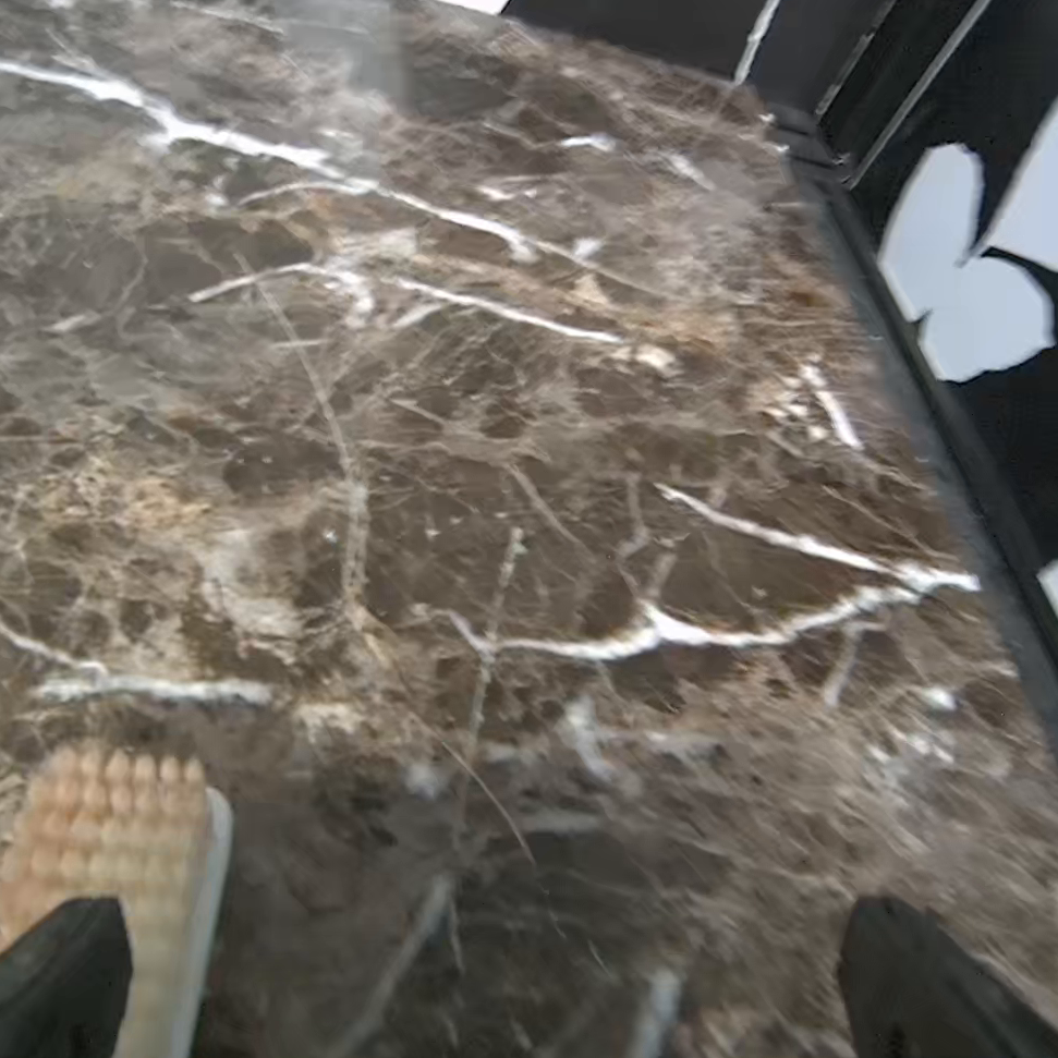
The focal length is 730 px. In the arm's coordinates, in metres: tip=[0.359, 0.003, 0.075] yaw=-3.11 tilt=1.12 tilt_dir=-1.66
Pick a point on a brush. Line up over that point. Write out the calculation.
Brush: at (109, 836)
Spot straight below the gripper: (399, 983)
Offset right in the image ≈ -0.056 m
Offset up in the image ≈ 0.015 m
Image right, in the arm's axes = (cos(yaw), sin(yaw)) = (cos(-3.11), sin(-3.11)) = (-1.000, -0.032)
Image up, in the arm's axes = (-sin(yaw), cos(yaw)) = (0.032, -1.000)
Move = offset right × image right + offset up × image up = -0.056 × (-1.000, -0.032) + 0.015 × (0.032, -1.000) = (0.056, -0.013) m
New position = tip + move = (0.359, 0.003) + (0.056, -0.013) = (0.415, -0.010) m
Distance to move = √(0.056² + (-0.013)²) = 0.057 m
Lined up to begin with (within 0.02 m)? 0.057 ≥ 0.02, so no
